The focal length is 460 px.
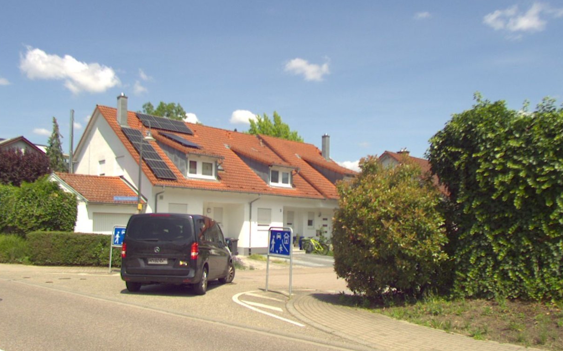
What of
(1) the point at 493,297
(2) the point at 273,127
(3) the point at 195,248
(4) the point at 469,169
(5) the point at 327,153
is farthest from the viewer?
(2) the point at 273,127

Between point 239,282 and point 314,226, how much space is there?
17917 mm

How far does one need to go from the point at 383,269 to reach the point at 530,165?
9.57ft

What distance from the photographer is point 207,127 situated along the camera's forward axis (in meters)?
32.4

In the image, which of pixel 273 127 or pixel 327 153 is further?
pixel 273 127

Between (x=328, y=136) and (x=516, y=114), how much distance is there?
97.6 feet

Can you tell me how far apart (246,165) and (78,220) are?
11617mm

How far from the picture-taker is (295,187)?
96.4 feet

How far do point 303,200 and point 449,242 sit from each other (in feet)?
69.5

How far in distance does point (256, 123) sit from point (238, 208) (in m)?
33.5

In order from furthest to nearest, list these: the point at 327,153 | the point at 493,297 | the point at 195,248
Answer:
the point at 327,153 > the point at 195,248 > the point at 493,297

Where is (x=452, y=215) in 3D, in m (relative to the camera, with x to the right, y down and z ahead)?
(3.19, 0.73, 8.91)

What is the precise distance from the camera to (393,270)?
8.65 m

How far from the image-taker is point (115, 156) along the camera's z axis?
25.1 metres

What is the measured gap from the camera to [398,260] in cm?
922

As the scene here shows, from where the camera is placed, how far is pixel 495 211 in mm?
7912

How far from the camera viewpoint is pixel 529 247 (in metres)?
7.56

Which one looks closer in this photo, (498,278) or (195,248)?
(498,278)

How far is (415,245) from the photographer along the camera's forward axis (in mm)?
8193

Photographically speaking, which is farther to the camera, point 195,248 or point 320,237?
point 320,237

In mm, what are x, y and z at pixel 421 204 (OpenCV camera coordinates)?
(2440, 507, 8317)

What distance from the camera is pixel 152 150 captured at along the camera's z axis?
80.0 feet

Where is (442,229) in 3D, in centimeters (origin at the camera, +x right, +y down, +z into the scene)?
(279, 92, 826)
